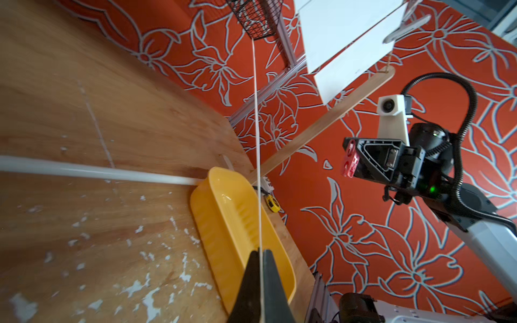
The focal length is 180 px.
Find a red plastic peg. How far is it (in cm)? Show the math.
Position in the image: (350, 162)
Edge pixels: (349, 177), (355, 142)
Apparent size = √((355 − 349)² + (177 − 142)²) = 36 px
True size ≈ 5.5 cm
Distance = focal length × true size ÷ apparent size = 180 × 5.5 ÷ 36 = 27.5 cm
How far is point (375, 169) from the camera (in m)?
0.290
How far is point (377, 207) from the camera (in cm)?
65.1
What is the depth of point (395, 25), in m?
0.274
